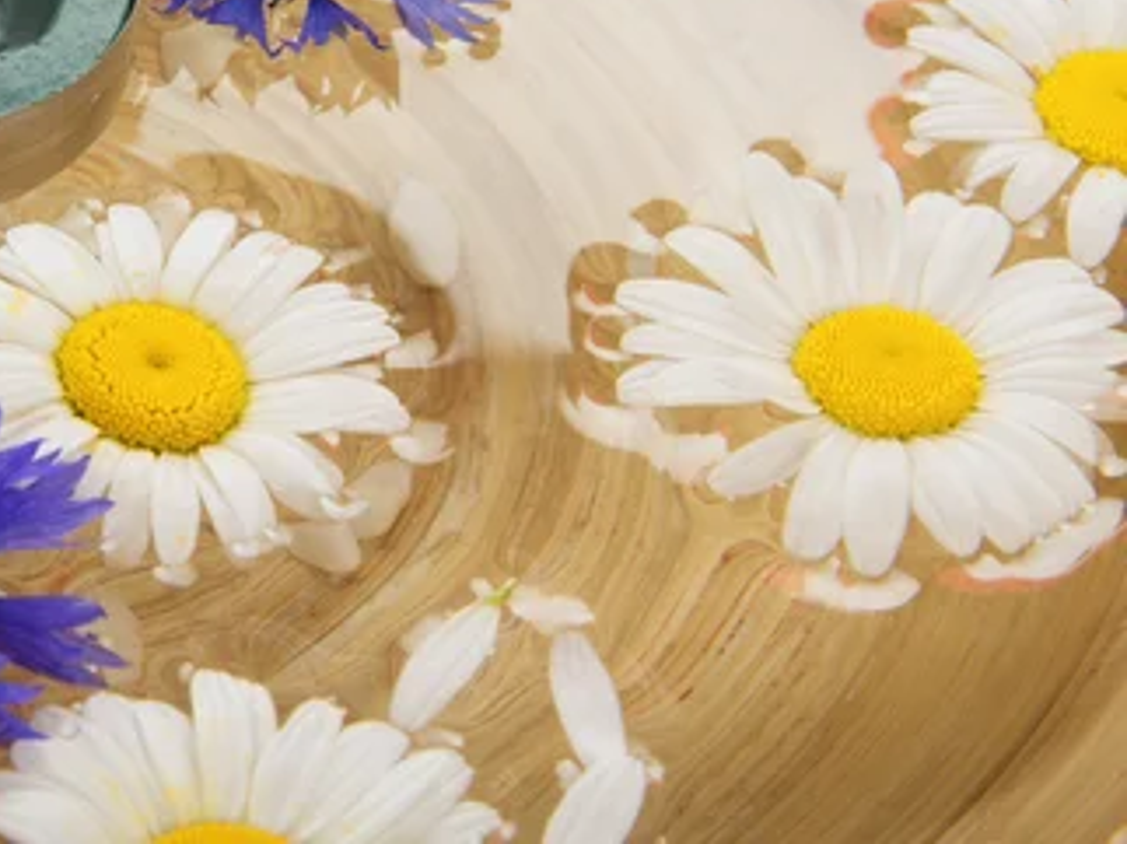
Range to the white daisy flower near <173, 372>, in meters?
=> 0.400
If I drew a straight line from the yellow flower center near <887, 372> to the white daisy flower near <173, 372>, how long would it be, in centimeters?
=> 6.0
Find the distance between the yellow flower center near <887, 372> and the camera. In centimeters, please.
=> 40.8
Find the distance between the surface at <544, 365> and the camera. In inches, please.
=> 16.3
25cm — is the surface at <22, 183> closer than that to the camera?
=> no
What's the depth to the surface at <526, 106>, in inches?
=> 17.0
